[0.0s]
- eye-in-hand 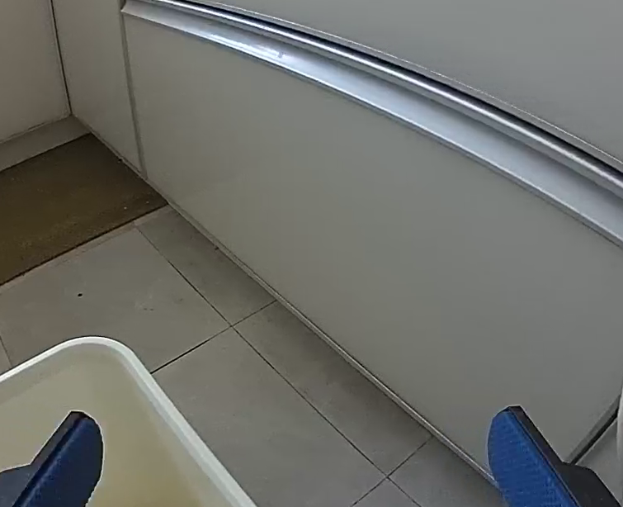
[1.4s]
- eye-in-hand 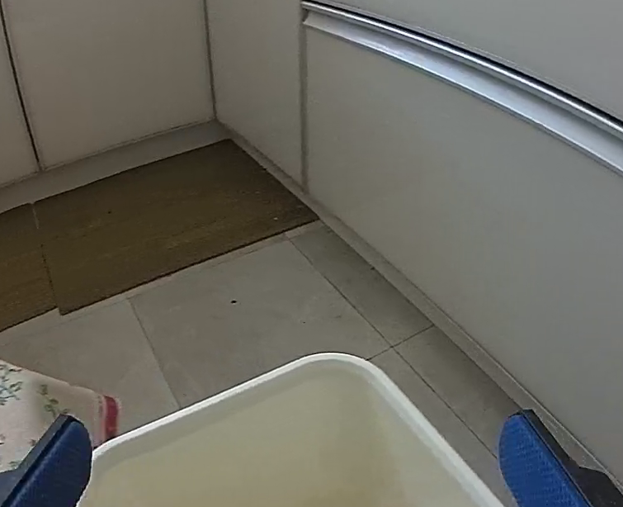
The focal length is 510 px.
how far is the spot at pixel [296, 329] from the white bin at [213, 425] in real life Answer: 16.1 inches
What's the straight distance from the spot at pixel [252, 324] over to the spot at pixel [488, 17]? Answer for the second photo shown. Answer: 20.5 inches
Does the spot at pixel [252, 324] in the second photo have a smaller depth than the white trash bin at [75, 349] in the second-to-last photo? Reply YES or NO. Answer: NO
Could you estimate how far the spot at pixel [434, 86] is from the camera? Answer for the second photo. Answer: 19.8 inches
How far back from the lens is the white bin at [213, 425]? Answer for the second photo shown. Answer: 12.7 inches
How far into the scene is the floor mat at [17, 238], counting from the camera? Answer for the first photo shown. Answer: 32.3 inches
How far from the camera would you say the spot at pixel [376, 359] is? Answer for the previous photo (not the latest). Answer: 20.0 inches
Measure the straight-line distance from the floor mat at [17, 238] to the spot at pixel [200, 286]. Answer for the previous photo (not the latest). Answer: 15.2 inches
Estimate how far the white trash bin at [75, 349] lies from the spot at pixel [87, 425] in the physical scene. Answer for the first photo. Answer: 10.1 inches
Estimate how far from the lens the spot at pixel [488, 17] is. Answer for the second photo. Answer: 16.0 inches
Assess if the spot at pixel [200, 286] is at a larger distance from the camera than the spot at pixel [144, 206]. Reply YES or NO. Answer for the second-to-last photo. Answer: NO
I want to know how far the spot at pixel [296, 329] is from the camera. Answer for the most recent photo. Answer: 28.7 inches
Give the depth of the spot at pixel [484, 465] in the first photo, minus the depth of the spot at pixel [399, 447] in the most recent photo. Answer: 4.2 inches
